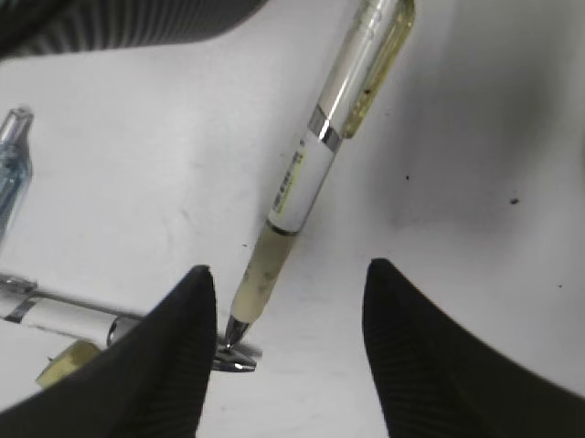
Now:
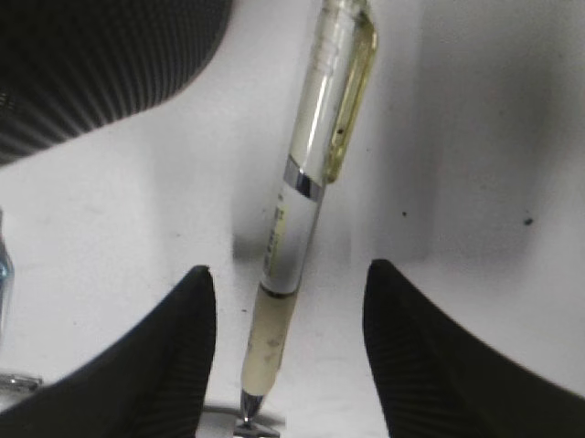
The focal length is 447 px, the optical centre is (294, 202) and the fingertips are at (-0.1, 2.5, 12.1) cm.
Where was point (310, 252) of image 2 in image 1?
[317, 199]
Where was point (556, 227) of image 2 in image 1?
[541, 209]
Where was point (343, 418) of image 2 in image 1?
[316, 356]
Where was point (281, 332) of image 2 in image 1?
[277, 267]
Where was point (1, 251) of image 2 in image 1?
[24, 154]
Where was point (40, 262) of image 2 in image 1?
[59, 169]
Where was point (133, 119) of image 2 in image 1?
[177, 47]
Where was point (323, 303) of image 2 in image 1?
[318, 248]
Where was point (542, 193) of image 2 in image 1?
[532, 177]
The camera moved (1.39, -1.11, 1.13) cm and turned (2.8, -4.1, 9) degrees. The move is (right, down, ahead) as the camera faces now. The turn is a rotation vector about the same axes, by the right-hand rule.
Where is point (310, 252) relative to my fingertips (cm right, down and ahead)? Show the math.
In image 1: (317, 199)
Lens distortion: small
With the camera's turn undone = (317, 199) rotated by (-2.8, 4.1, -9) degrees = (350, 215)
Disparity in x = 350 - 310 = 40 px
Pixels from centre = 350 - 294 = 56 px
Depth = (focal length * move right - pixels from centre * move ahead) / disparity = (447 * 1.39 - 56 * 1.13) / 40 = (621.33 - 63.28) / 40 = 558.05 / 40 = 14.0 cm
Right of the camera = (x - centre x) * depth / focal length = (310 - 294) * 14.0 / 447 = 0.5 cm
Down from the camera = (y - centre y) * depth / focal length = (252 - 202) * 14.0 / 447 = 1.6 cm
Offset = (right, down, depth) - fingertips = (0.5, 1.6, 14.0) - (-0.1, 2.5, 12.1) = (0.6, -0.9, 1.9) cm
Between the fingers? no
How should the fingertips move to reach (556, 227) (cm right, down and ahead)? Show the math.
In image 1: (541, 209)
Lens distortion: small
With the camera's turn undone = (541, 209) rotated by (-2.8, 4.1, -9) degrees = (584, 189)
Disparity in y = 189 - 227 = -38 px
Pixels from centre = 189 - 202 = -13 px
Depth = (focal length * move down - pixels from centre * move ahead) / disparity = (447 * (-1.11) - (-13) * 1.13) / (-38) = (-496.17 - (-14.69)) / (-38) = -481.48 / (-38) = 12.7 cm
Right of the camera = (x - centre x) * depth / focal length = (556 - 294) * 12.7 / 447 = 7.4 cm
Down from the camera = (y - centre y) * depth / focal length = (227 - 202) * 12.7 / 447 = 0.7 cm
Offset = (right, down, depth) - fingertips = (7.4, 0.7, 12.7) - (-0.1, 2.5, 12.1) = (7.5, -1.8, 0.6) cm
Between the fingers? no
